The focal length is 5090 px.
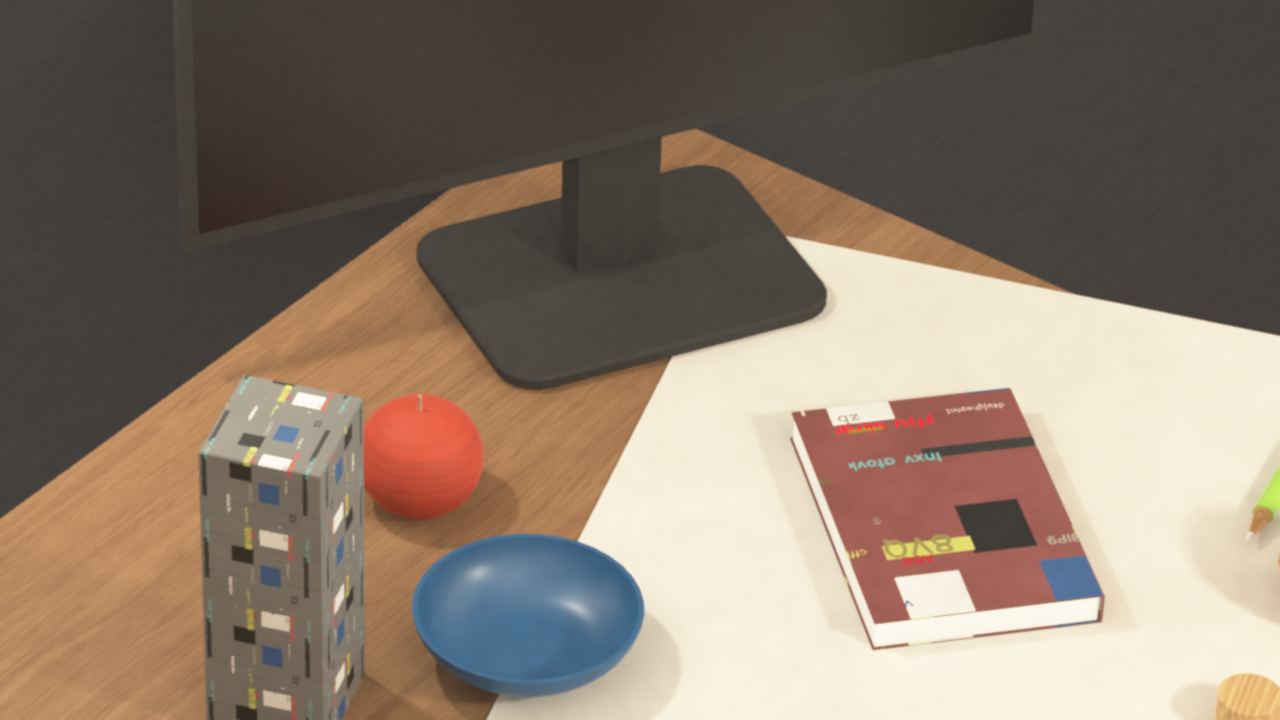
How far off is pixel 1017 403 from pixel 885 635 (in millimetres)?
221

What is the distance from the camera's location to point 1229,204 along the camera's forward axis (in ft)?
14.966

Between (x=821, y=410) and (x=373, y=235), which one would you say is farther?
(x=373, y=235)

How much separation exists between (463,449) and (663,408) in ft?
0.556

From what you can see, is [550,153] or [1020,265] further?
[1020,265]

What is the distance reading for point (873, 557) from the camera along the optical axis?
291.0 cm

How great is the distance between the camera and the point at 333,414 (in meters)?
2.719

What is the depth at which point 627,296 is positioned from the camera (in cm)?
312.1

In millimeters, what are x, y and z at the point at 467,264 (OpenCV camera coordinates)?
(-107, -59, 3143)

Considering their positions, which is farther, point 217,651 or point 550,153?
point 550,153

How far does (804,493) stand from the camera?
298.7 cm

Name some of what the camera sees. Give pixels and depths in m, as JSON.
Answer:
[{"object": "book", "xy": [945, 519], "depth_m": 2.940}, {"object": "monitor", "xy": [533, 99], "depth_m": 3.032}]

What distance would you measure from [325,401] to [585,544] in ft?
0.752

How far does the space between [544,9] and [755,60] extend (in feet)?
0.522

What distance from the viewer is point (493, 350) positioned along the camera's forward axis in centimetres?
307.4

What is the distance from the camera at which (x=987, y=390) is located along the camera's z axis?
119.63 inches

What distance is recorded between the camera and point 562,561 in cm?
289.7

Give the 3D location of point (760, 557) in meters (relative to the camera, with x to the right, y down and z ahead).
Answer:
(0.070, 0.114, 2.939)
